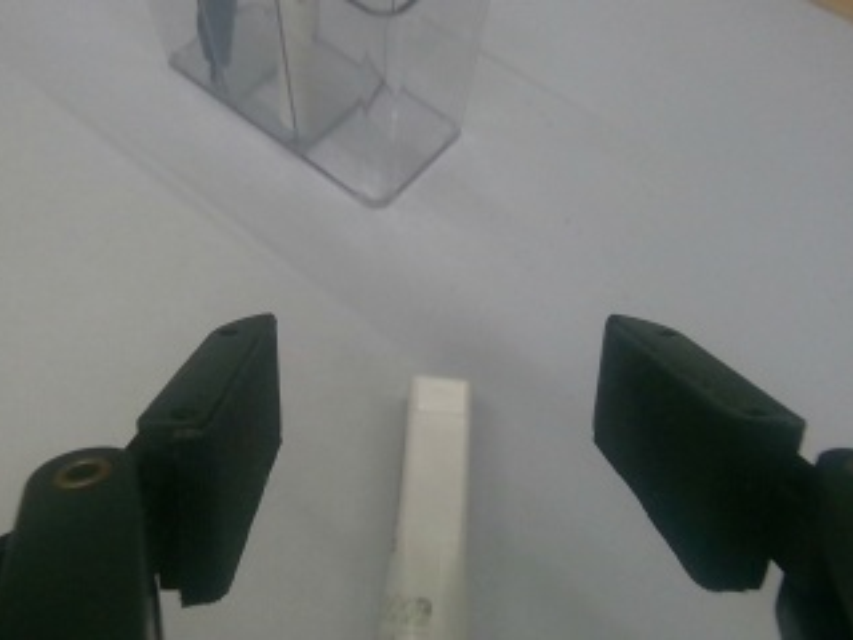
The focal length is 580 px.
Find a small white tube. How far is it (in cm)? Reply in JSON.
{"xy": [430, 502], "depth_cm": 16.2}
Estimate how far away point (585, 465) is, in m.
0.190
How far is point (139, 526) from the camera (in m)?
0.056
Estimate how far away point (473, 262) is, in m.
0.222
